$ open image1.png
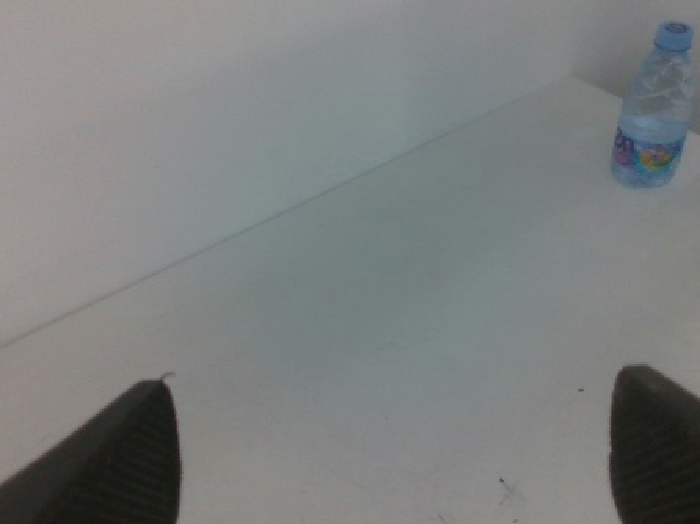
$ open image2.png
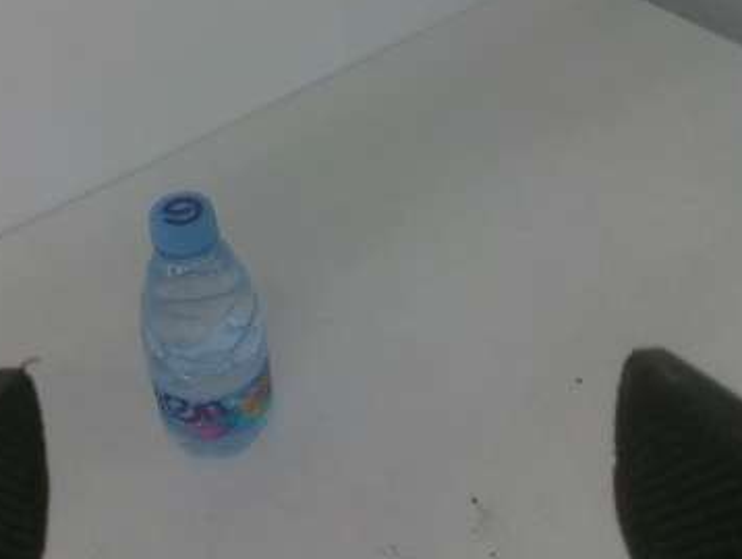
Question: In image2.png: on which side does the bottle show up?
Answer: left

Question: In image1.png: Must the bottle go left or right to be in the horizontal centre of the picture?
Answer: left

